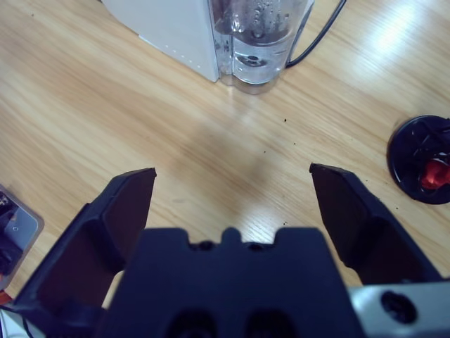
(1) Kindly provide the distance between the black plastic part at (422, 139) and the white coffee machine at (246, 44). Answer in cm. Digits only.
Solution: 24.1
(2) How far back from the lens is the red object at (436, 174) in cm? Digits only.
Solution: 21.9
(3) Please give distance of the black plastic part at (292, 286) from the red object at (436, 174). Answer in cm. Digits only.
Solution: 27.4
